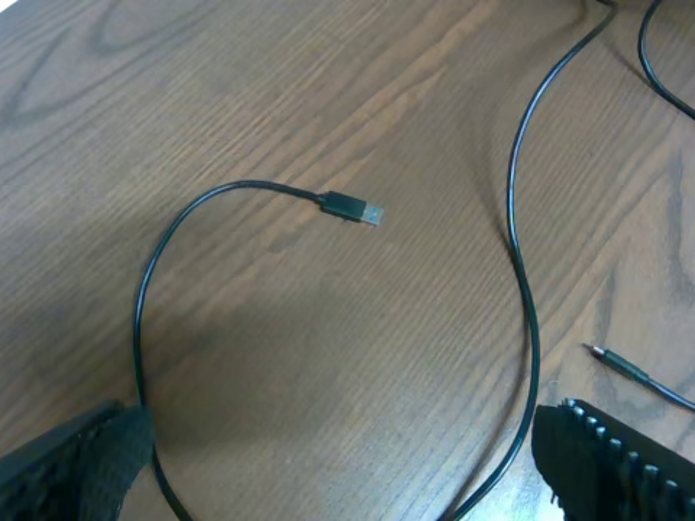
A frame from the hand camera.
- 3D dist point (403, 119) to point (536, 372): 202 mm
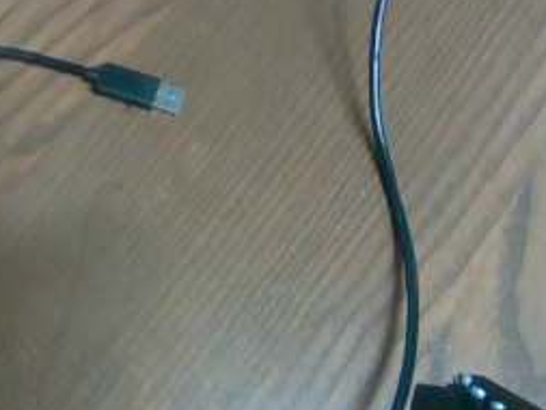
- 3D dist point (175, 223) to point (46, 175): 61 mm
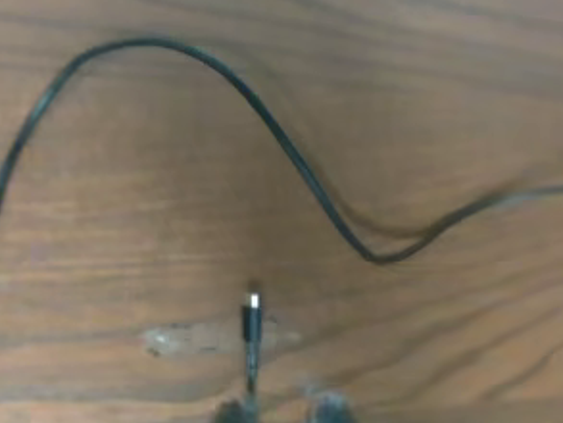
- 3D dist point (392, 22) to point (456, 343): 208 mm
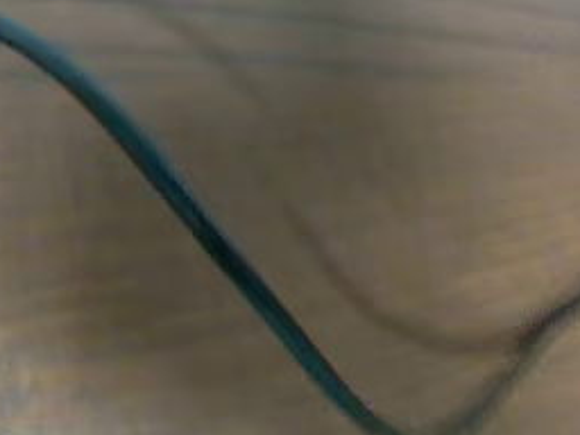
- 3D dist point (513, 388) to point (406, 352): 37 mm
